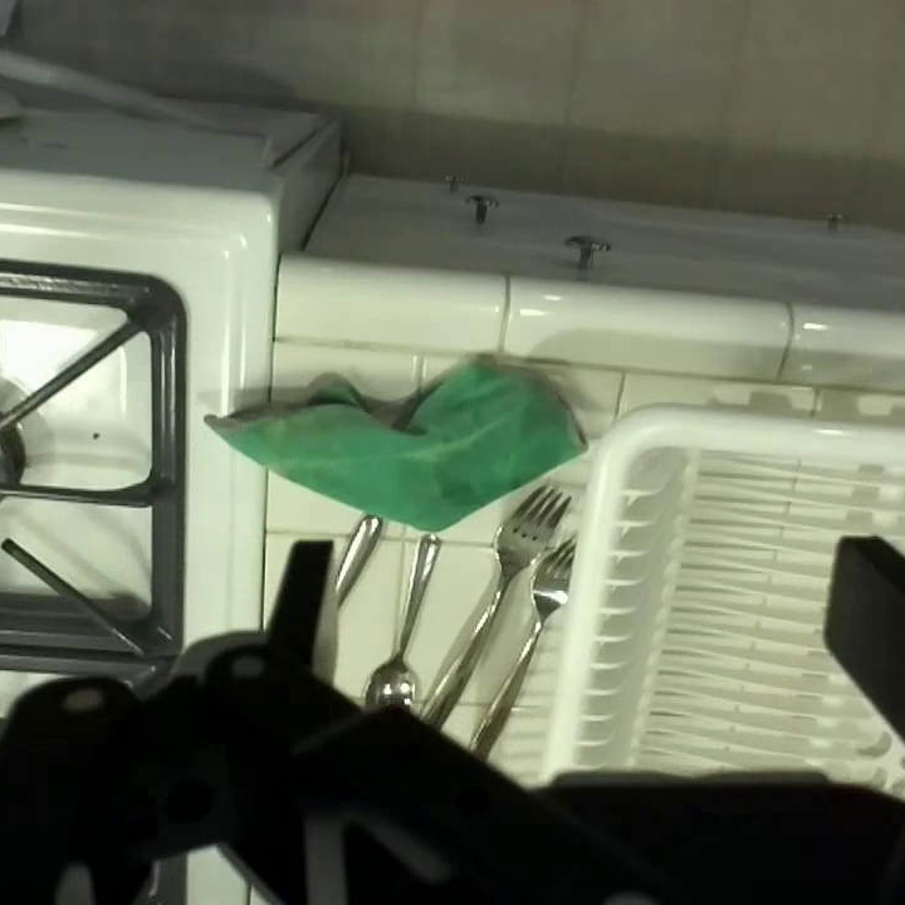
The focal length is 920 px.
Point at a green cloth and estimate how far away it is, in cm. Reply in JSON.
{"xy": [422, 453], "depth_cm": 47.6}
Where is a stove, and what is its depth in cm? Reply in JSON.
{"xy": [223, 378], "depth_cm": 49.6}
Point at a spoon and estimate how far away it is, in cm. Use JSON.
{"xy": [395, 683], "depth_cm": 56.1}
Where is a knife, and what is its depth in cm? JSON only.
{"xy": [355, 559], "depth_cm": 53.5}
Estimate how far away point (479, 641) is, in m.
0.56
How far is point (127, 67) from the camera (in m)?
1.23
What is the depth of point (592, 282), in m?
0.48
